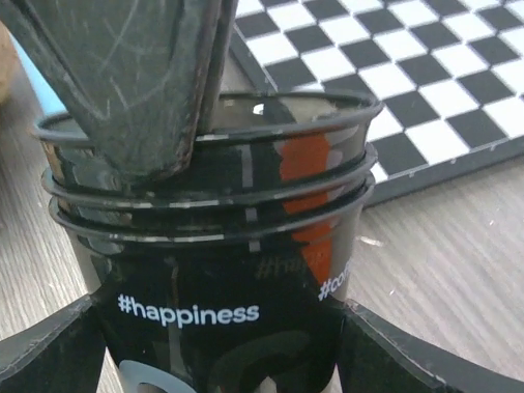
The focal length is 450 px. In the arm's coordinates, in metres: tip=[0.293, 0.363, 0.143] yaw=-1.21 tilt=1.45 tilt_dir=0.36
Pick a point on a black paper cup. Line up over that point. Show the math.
Black paper cup: pixel (219, 301)
Where the gripper would land: (218, 308)
Offset right in the image ≈ 0.000 m
Offset up in the image ≈ -0.022 m
Image right, in the arm's axes = (cos(yaw), sin(yaw)) = (cos(-1.21), sin(-1.21)) = (0.353, -0.936)
Image up, in the arm's axes = (-sin(yaw), cos(yaw)) = (0.936, 0.353)
Move = offset right × image right + offset up × image up = 0.000 × (0.353, -0.936) + (-0.022) × (0.936, 0.353) = (-0.021, -0.008) m
Target = tip + move = (0.293, 0.363) + (-0.021, -0.008) = (0.272, 0.355) m
Length of the move = √((-0.021)² + (-0.008)²) = 0.022 m
Already lined up (within 0.02 m)? 0.022 ≥ 0.02, so no
